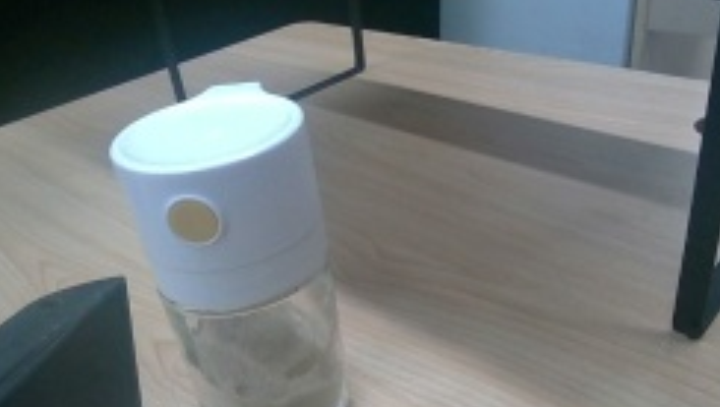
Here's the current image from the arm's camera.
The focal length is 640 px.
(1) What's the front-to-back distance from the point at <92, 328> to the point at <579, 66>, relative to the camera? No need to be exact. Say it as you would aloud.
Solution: Sixty-one centimetres
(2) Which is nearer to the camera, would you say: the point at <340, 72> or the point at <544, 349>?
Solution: The point at <544, 349>
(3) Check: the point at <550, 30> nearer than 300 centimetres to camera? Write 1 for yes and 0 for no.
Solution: 1
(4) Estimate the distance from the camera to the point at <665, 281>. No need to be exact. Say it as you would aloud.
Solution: Thirty-six centimetres
